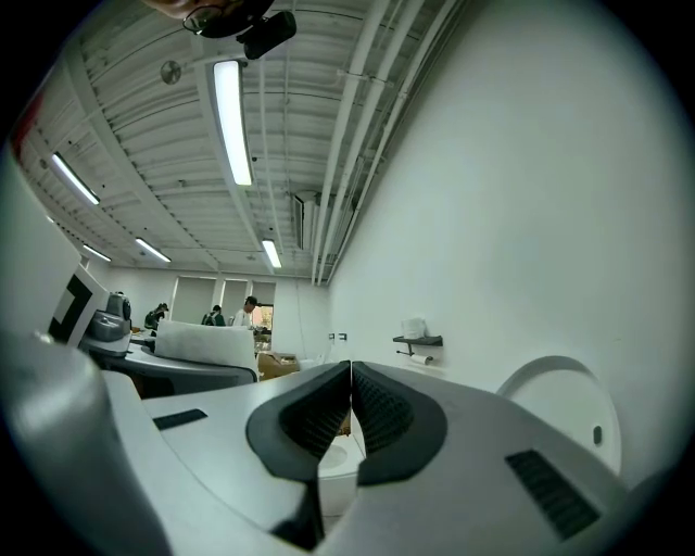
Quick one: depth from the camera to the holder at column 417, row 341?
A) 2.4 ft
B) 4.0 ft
A
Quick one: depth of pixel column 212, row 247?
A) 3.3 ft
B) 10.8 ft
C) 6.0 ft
B
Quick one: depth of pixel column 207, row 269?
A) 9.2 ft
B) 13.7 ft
B
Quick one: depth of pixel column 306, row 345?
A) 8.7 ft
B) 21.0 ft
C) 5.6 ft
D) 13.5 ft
D
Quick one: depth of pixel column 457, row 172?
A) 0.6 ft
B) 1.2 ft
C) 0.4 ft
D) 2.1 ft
D
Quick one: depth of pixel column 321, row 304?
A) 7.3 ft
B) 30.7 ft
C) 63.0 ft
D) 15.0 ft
D
